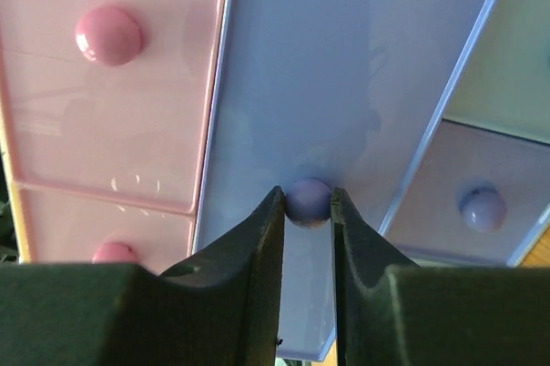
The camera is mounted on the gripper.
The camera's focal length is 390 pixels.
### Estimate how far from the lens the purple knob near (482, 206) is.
17.3 centimetres

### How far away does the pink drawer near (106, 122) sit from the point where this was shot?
14.8 centimetres

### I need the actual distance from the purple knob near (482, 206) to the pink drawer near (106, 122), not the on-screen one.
15.9 centimetres

